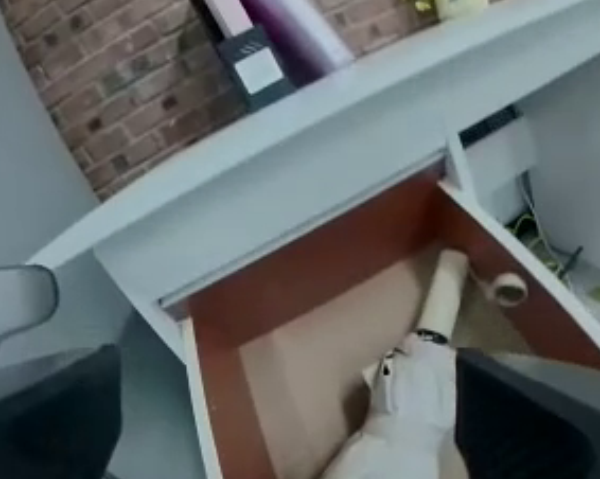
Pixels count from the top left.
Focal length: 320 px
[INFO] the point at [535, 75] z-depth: 0.269 metres
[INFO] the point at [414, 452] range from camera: 0.235 metres
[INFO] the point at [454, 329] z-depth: 0.318 metres
